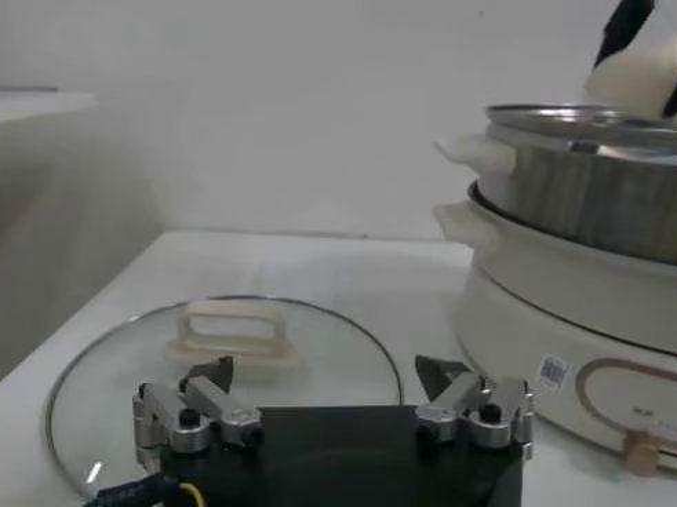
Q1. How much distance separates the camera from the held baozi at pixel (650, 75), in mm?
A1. 317 mm

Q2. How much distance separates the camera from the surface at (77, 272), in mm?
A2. 746 mm

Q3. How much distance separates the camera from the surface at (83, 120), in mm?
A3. 659 mm

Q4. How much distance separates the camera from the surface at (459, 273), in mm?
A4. 618 mm

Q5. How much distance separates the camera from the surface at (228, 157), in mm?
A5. 682 mm

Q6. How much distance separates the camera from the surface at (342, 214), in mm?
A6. 713 mm

